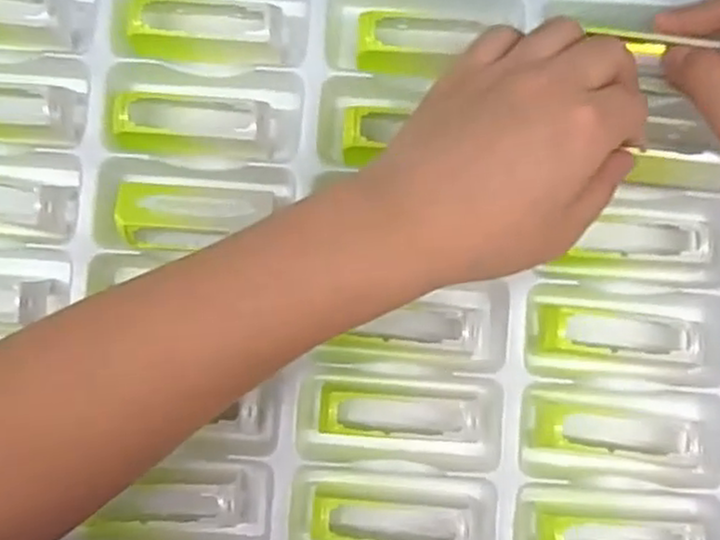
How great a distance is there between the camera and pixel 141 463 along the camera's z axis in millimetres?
296

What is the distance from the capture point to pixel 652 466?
14.31 inches

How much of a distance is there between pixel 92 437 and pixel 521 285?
0.212 metres

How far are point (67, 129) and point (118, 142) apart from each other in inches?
1.29

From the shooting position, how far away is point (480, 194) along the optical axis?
12.08 inches

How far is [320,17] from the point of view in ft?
1.254

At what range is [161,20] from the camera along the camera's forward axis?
1.304ft

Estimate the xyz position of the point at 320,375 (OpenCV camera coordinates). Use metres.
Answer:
(-0.020, 0.053, 0.369)

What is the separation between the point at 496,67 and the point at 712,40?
0.126m

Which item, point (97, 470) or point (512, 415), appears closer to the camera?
point (97, 470)

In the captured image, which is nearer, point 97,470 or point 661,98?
point 97,470

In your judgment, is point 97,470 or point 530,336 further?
point 530,336

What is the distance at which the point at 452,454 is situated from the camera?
36.8cm

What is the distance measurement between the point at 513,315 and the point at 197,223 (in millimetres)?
164

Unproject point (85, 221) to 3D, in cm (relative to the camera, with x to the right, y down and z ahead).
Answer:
(-14.2, -2.5, 37.9)

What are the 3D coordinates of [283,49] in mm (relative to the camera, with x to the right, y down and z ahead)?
(-41, -118, 398)

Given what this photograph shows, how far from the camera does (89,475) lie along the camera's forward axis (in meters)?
0.286

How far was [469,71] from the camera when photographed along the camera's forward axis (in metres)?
0.322

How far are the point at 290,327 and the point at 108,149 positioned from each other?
0.155 metres

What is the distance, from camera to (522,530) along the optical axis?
0.388m

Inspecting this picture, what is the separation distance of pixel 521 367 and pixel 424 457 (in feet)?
0.218
